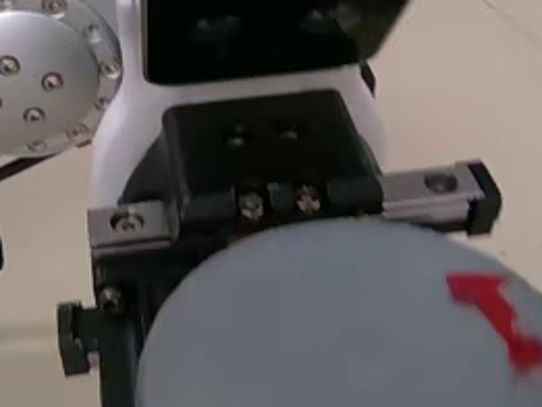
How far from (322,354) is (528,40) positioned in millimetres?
483

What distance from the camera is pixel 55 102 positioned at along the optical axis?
0.209m

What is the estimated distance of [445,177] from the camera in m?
0.158

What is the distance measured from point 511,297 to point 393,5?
5.4cm

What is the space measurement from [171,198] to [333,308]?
0.211 feet

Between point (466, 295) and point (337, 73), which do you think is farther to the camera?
point (337, 73)

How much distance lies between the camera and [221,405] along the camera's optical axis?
7.9 cm

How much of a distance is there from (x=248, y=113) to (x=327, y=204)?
0.080ft

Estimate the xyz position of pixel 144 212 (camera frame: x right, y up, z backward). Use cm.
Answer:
(-2.3, -0.1, -14.9)

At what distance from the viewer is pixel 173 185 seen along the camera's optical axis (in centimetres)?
14.4

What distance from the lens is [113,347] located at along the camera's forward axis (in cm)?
14.1

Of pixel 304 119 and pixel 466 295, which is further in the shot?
pixel 304 119

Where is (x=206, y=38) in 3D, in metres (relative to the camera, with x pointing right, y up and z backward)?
(-0.010, 0.025, -0.124)

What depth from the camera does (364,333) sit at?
0.279 ft

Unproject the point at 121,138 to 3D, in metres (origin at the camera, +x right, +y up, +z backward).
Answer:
(-0.030, 0.014, -0.165)

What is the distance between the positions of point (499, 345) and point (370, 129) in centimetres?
8.0

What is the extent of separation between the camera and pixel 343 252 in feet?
0.312

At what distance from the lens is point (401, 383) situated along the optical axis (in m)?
0.080

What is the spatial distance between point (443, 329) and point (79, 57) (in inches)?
5.62

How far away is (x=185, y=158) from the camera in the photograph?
142 millimetres

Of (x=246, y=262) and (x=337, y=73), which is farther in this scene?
(x=337, y=73)
